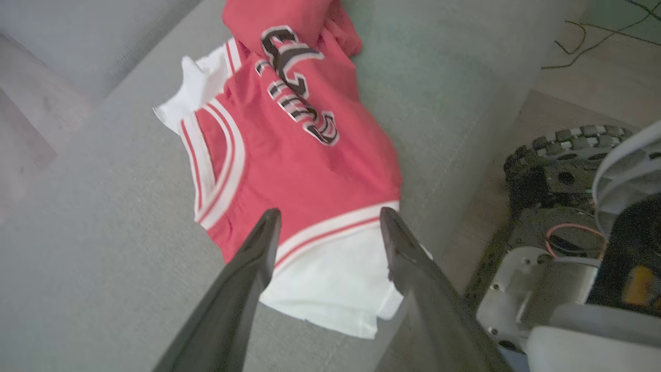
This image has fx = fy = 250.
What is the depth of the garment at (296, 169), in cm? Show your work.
Real size ≈ 19.7 cm
Edge pixels: (194, 202), (389, 141)
Size in pixels = √((389 - 194)² + (202 - 141)²) = 204 px
Depth = focal length · real size / size in pixels = 250 · 19.7 / 204 = 24.1 cm
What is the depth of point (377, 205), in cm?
21.5
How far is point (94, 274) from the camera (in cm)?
28.3
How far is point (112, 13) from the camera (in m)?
0.54
